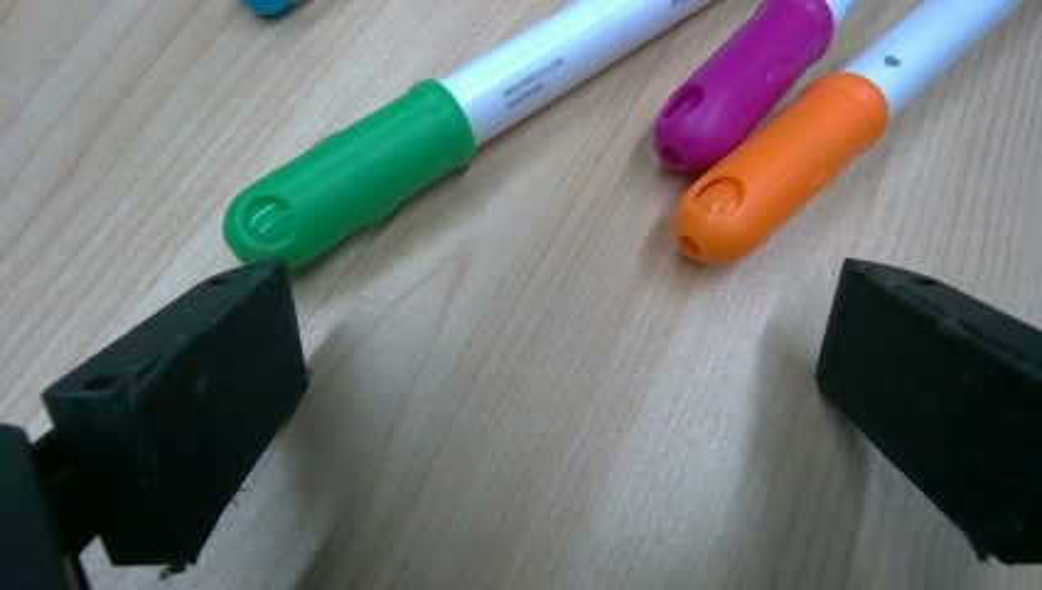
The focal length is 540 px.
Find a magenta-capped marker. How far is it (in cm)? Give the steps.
Location: (726, 99)
Edges: (724, 46), (778, 100)
Size in pixels = sqrt((778 - 724)^2 + (100 - 46)^2) = 76 px
True size: about 1.5 cm
Distance = focal length * true size / size in pixels = 540 * 1.5 / 76 = 10.7 cm
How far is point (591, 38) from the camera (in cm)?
10.9
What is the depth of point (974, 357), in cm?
6.0
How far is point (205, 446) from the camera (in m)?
0.06
